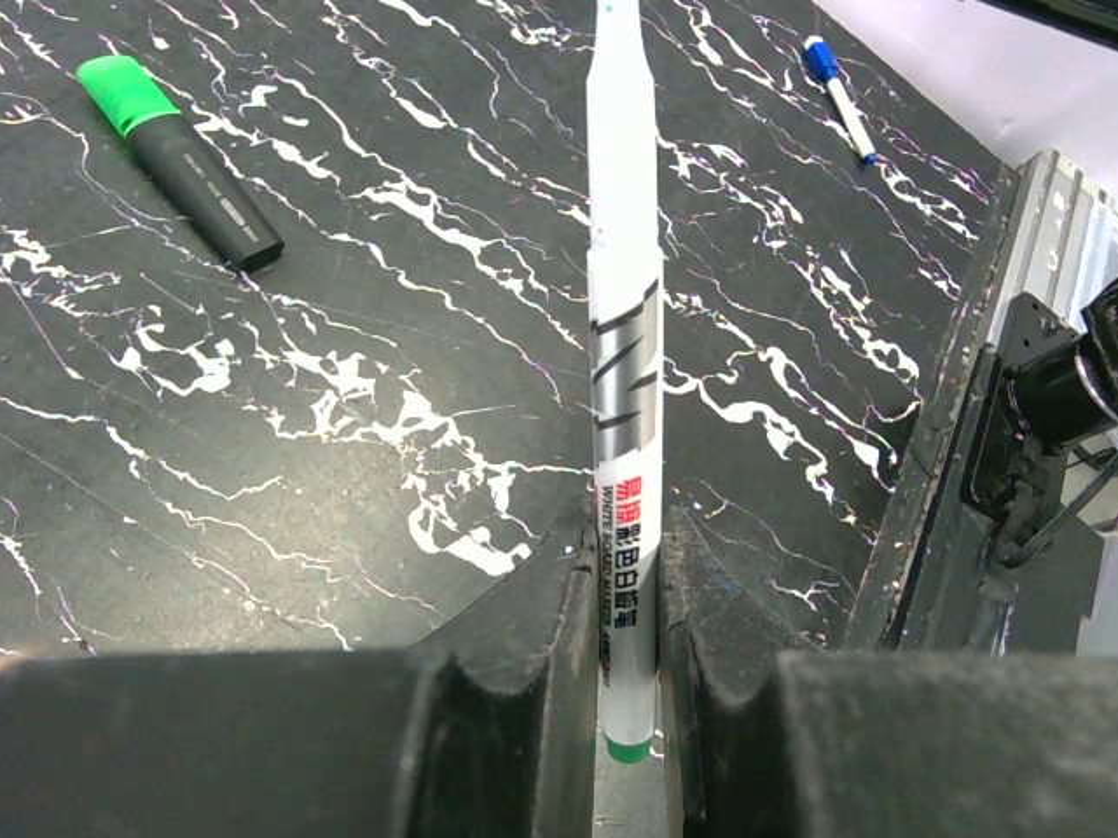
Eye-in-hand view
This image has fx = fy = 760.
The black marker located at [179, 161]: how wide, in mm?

About 28 mm, judging by the image.

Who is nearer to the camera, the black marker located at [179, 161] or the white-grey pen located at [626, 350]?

It looks like the white-grey pen is nearer.

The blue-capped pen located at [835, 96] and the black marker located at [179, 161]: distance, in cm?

Somewhere around 43.9 cm.

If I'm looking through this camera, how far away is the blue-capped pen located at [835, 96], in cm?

Looks like 56.1 cm.

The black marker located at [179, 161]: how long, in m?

It comes to about 0.113 m.

